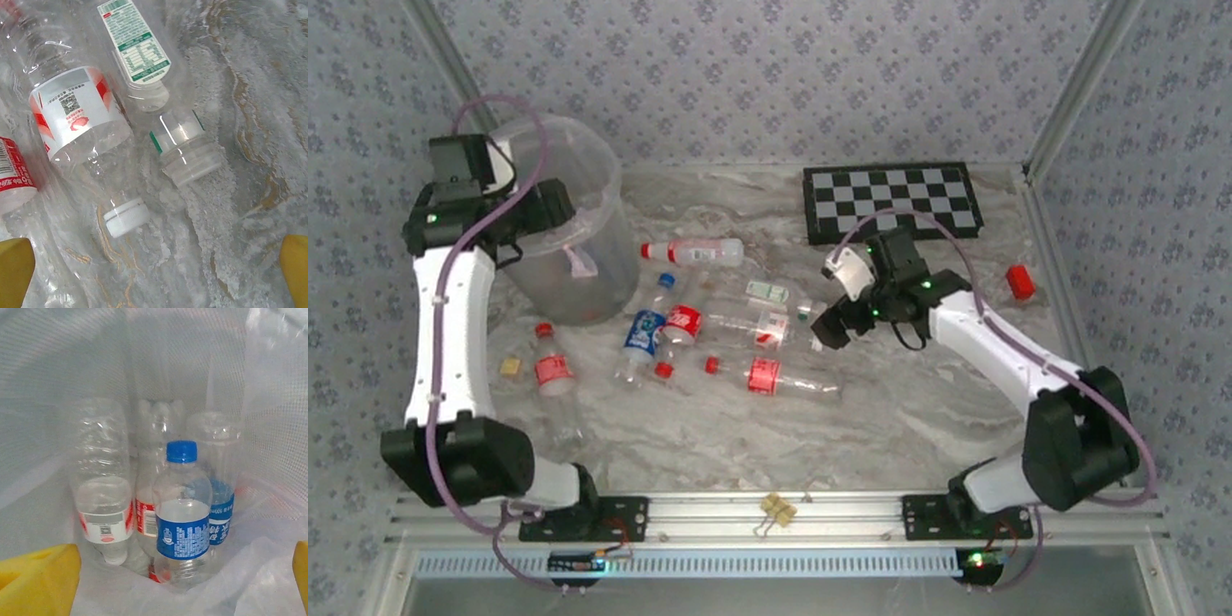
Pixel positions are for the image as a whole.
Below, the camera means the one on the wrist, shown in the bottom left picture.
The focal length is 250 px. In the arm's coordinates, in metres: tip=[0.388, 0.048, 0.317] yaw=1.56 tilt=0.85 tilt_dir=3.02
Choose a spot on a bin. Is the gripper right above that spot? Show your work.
Bin: pixel (307, 436)
Going straight down, the gripper lands at: (163, 562)
Error right in the image ~ 0.110 m
Error up in the image ~ 0.095 m
Image right, in the arm's axes = (cos(yaw), sin(yaw)) = (cos(1.56), sin(1.56)) = (0.011, 1.000)
Image up, in the arm's axes = (-sin(yaw), cos(yaw)) = (-1.000, 0.011)
Move = error right * image right + error up * image up = 0.110 * (0.011, 1.000) + 0.095 * (-1.000, 0.011) = (-0.094, 0.111) m
New position = tip + move = (0.388, 0.048) + (-0.094, 0.111) = (0.294, 0.159) m
Length of the move = sqrt((-0.094)**2 + 0.111**2) = 0.145 m
Lined up (within 0.02 m)? 0.145 >= 0.02, so no
